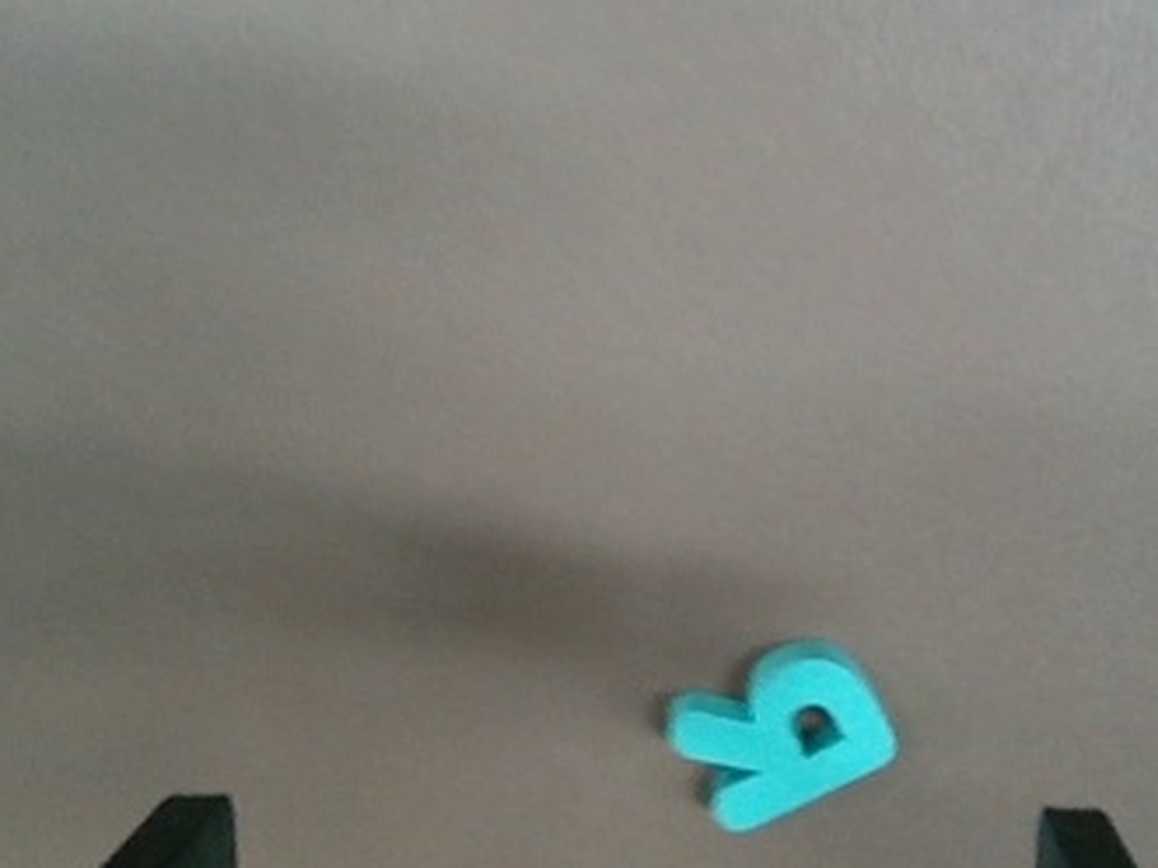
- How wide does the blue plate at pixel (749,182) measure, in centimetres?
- Not found.
